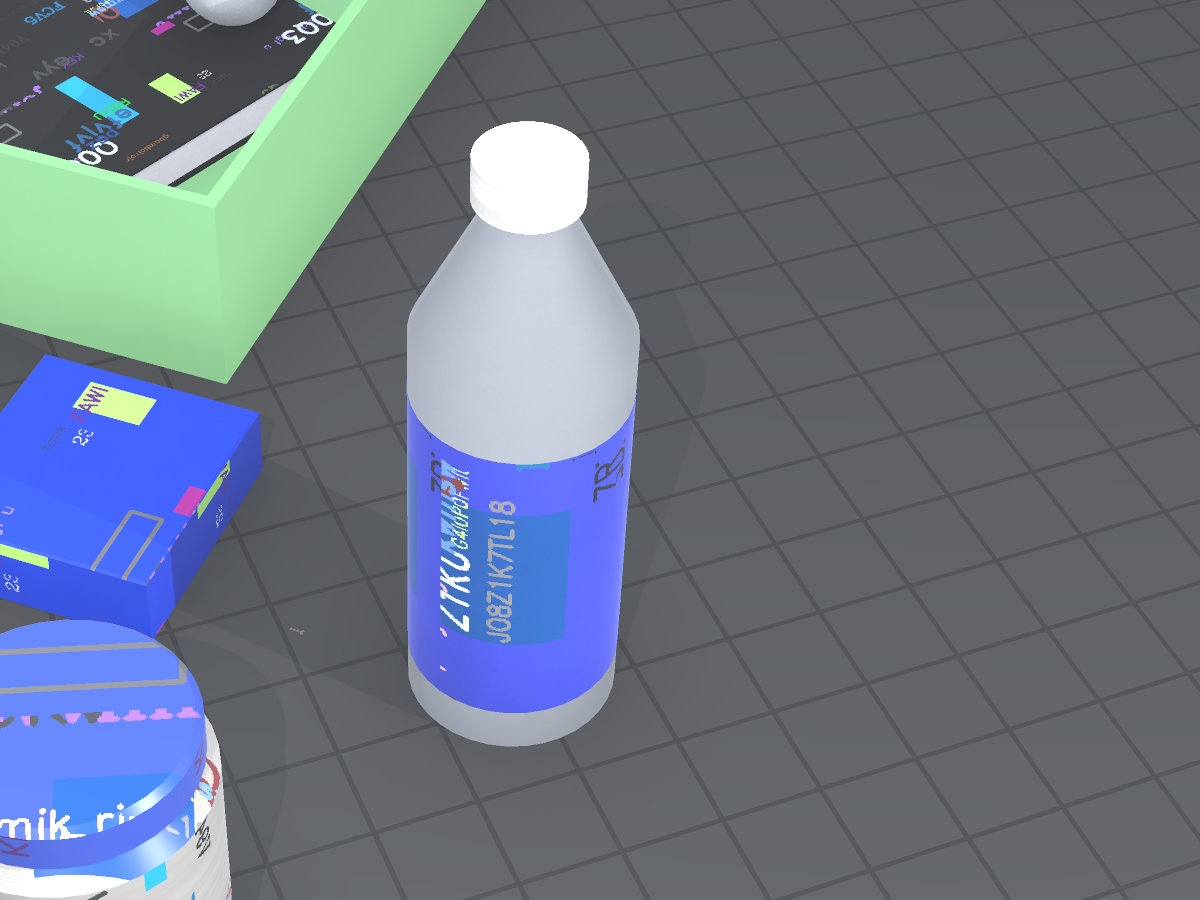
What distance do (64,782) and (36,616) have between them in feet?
0.610

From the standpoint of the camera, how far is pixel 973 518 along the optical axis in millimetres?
850

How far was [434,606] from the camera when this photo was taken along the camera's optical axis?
744mm

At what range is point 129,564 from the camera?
30.76 inches

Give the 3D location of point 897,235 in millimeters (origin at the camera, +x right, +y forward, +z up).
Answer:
(108, 955, 78)

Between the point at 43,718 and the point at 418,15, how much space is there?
0.414 metres

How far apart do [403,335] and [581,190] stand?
0.824ft

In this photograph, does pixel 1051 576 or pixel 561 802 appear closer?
pixel 561 802

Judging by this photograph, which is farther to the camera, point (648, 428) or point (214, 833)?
point (648, 428)

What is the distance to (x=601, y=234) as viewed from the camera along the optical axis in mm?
948

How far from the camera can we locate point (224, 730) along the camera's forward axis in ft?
2.529

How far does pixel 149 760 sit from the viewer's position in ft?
2.060

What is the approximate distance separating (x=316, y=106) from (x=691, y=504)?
190 millimetres

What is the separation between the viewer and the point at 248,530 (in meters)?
0.831

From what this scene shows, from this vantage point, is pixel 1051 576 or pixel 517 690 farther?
pixel 1051 576

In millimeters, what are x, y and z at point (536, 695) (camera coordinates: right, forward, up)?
(-18, 757, -71)

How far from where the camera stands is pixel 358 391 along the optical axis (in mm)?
881

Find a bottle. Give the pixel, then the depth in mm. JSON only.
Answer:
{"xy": [519, 453], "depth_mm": 690}
